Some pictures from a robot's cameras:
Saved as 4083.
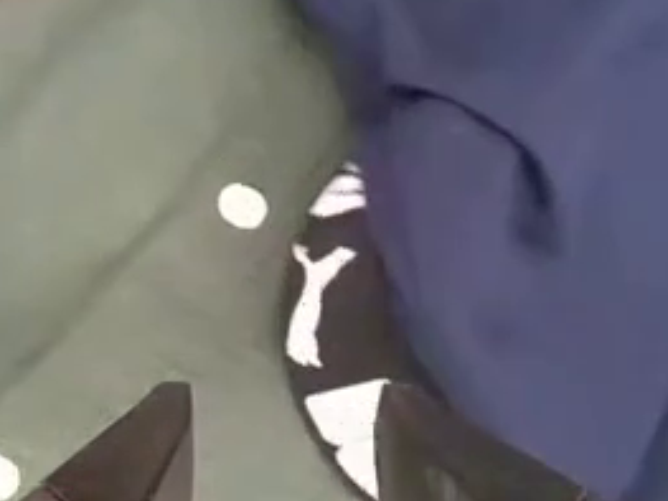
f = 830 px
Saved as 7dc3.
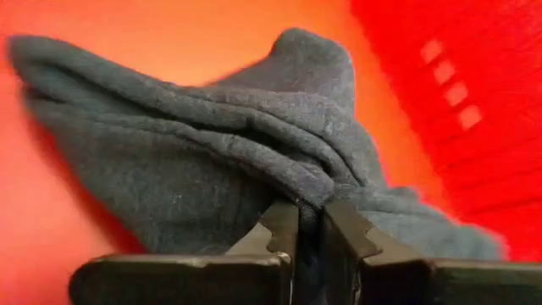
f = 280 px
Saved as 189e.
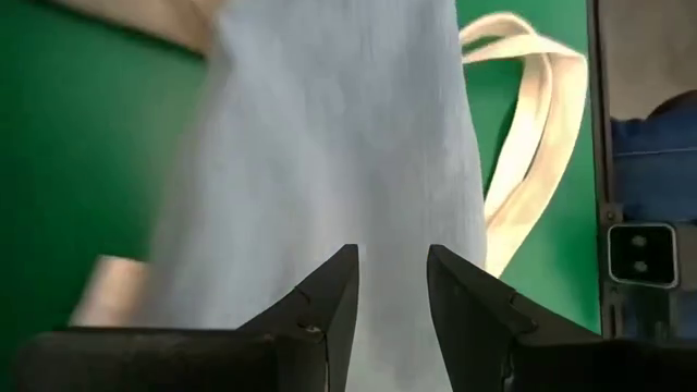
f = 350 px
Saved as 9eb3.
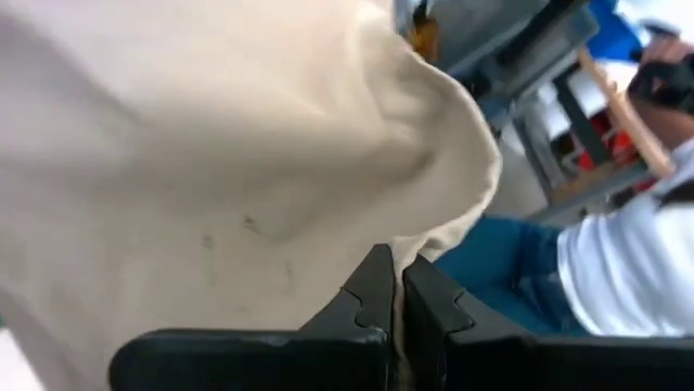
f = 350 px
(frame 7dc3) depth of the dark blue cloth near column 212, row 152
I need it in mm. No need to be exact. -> 100 millimetres.
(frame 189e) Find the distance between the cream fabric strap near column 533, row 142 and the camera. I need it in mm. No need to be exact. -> 264 millimetres.
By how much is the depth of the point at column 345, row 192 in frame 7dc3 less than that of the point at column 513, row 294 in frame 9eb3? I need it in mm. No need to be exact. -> 754 millimetres.
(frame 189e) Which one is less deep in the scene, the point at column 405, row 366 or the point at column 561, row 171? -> The point at column 405, row 366.
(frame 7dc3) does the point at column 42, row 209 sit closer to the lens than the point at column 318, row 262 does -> Nope.
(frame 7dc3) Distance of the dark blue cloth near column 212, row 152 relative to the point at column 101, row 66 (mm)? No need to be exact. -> 58 millimetres.
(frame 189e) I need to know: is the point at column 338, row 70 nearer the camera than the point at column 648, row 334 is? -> Yep.
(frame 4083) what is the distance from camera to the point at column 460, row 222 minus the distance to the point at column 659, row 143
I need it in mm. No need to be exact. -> -36 millimetres.
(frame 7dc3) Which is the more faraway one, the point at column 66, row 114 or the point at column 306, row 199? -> The point at column 66, row 114.
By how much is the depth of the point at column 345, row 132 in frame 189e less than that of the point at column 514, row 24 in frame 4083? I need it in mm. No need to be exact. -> 34 millimetres.
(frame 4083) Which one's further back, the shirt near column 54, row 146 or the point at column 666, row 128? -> The point at column 666, row 128.
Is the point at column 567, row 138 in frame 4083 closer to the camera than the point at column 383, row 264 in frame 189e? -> Nope.
